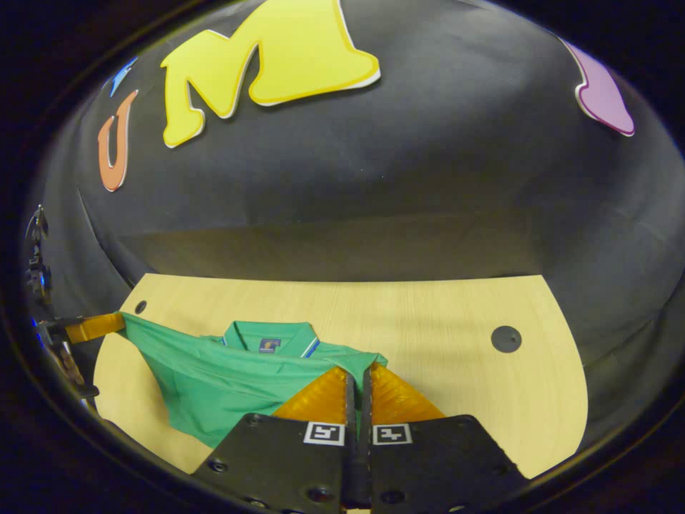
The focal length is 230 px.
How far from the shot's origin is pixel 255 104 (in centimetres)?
19.2

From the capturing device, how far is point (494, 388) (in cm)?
20.9

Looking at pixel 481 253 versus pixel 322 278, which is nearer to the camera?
pixel 481 253

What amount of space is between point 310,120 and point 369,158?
0.264ft

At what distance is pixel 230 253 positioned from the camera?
0.398 m

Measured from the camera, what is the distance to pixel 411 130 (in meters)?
0.187

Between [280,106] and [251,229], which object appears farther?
[251,229]

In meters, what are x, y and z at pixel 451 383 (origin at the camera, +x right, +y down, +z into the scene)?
(0.143, 0.195, 0.238)

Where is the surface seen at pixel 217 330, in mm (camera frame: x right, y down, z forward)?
(-248, 158, 376)

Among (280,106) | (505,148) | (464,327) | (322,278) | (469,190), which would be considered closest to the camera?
(505,148)

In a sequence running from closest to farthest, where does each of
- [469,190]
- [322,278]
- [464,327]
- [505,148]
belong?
[505,148] < [469,190] < [464,327] < [322,278]

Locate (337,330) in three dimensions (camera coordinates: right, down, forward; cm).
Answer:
(-0.9, 13.4, 35.1)

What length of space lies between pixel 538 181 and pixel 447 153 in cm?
13.1

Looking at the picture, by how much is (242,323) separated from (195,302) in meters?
0.175

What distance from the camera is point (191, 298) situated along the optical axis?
462mm

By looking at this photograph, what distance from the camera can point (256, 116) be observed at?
0.672 feet

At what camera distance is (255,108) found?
197 millimetres

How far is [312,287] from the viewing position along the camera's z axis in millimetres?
441

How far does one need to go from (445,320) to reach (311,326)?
0.222 m

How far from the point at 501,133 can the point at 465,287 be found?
12.14 inches

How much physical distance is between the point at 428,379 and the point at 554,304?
0.300m

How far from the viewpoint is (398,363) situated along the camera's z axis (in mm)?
284

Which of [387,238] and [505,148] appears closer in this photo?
[505,148]
